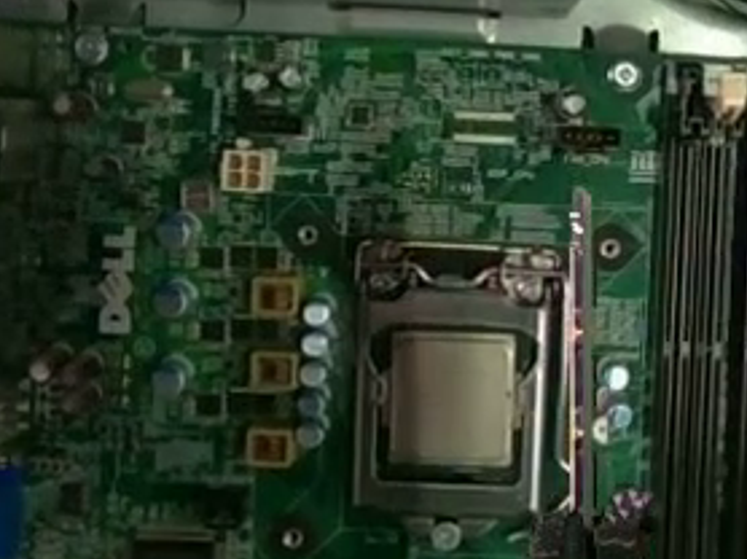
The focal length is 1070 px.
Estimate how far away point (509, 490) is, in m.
0.260
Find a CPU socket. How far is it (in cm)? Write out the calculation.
Position in the image: (458, 321)
Edges: (459, 245), (459, 517)
Apparent size = 517 - 245 = 272 px
Real size ≈ 6.6 cm
Depth = focal length · real size / apparent size = 1070 · 6.6 / 272 = 26.0 cm
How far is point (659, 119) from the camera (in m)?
0.268
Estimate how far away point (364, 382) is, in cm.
25.9
